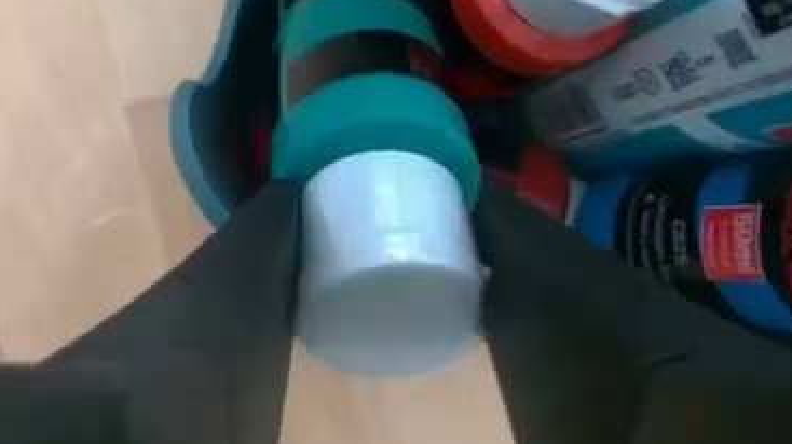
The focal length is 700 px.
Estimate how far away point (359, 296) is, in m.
0.091
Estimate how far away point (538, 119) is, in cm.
16.4
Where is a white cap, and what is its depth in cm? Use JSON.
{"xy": [391, 281], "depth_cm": 9.0}
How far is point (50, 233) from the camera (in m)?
0.184
